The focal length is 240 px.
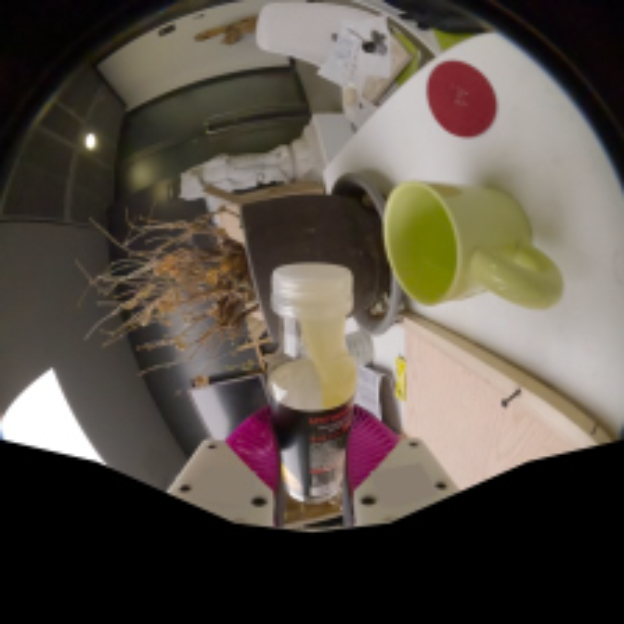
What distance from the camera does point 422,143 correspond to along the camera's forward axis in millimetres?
198

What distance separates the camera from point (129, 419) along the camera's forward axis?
5.850 ft

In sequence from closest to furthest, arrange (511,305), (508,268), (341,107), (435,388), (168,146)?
1. (508,268)
2. (511,305)
3. (435,388)
4. (341,107)
5. (168,146)

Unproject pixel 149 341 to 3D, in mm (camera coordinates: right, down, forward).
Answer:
(-1870, 347, 2289)

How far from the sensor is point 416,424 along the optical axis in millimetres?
371

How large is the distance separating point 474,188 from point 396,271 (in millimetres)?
86

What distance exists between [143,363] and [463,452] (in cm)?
306.3

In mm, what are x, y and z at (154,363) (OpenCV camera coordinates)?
(-1846, 614, 2338)

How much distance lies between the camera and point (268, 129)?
228.4 centimetres

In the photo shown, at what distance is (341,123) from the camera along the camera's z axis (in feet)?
5.08

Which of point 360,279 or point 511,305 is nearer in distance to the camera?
point 511,305

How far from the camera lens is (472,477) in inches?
8.21

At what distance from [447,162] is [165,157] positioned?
321.6 centimetres

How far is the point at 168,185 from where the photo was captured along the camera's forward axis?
2175 millimetres

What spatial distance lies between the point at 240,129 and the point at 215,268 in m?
2.93

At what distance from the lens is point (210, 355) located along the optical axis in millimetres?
2401

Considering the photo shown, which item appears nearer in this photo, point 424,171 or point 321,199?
point 424,171

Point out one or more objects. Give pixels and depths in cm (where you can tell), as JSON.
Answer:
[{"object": "small bottle", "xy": [313, 377], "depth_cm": 10.2}, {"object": "bench", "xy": [544, 168]}]
